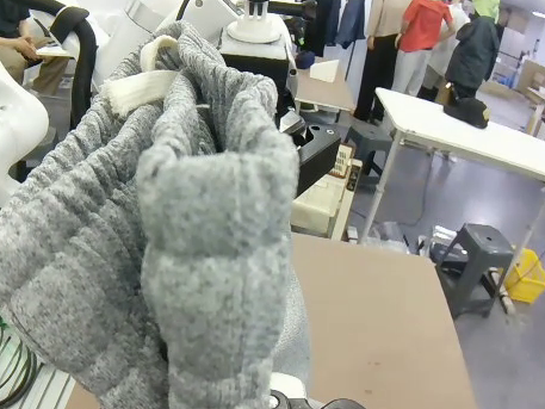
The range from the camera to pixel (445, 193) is 3.34 m.
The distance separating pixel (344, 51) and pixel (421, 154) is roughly 1.27 m.
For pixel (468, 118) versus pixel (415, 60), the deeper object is pixel (415, 60).
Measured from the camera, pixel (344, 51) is 4.13 m away.
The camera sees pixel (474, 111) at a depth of 1.94 m.
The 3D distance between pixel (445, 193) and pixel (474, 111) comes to 1.50 m.
